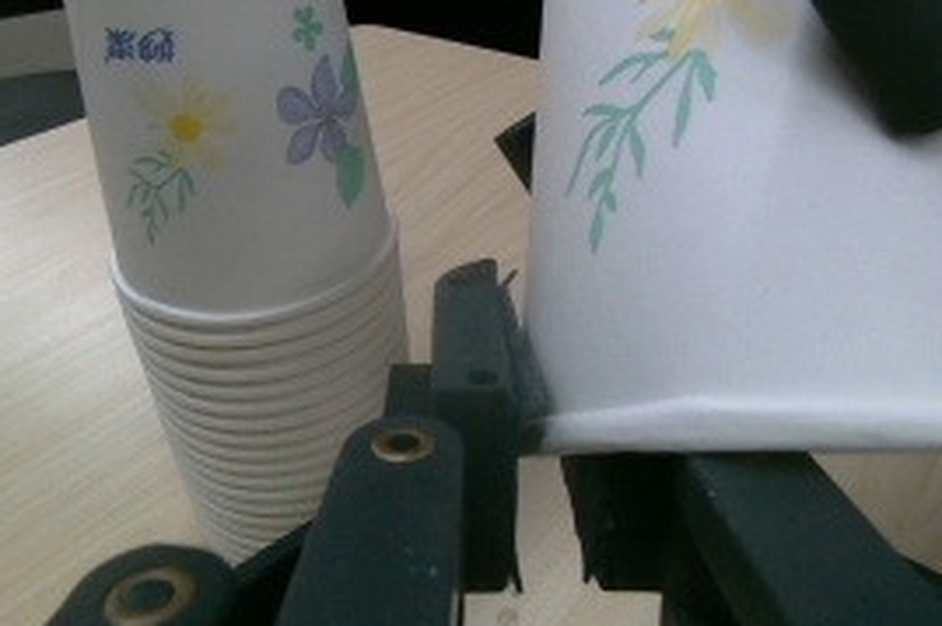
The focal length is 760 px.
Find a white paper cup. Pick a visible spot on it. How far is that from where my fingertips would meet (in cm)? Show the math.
Where the fingertips would meet: pixel (516, 327), depth ≈ 11.4 cm
White paper cup: pixel (236, 169), depth ≈ 15.5 cm
Forward = object depth − fingertip depth = 15.5 − 11.4 = 4.1 cm
Right of the fingertips ≈ -5.4 cm
Down from the fingertips ≈ -2.9 cm
Total distance = √(forward² + right² + down²) = √(4.1² + (-5.4)² + (-2.9)²) = 7.4 cm
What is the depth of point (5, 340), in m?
0.33
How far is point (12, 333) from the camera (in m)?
0.33
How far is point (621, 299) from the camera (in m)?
0.08
